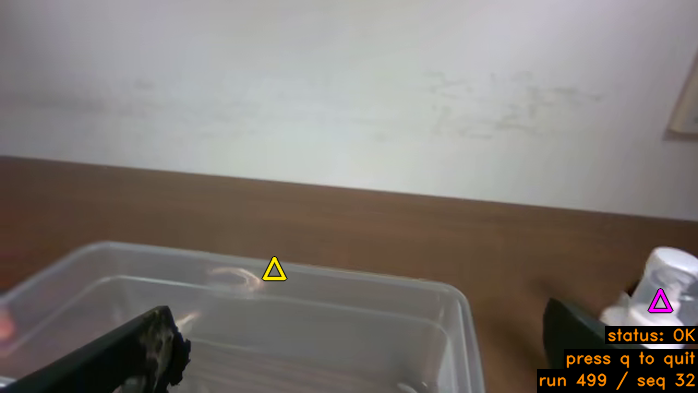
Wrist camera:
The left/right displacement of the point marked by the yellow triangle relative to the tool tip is 5.8 centimeters to the left.
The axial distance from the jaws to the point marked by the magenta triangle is 9.2 centimeters.
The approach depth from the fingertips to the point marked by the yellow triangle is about 16.2 centimeters.
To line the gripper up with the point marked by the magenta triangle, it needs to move 18.5 centimeters to the right.
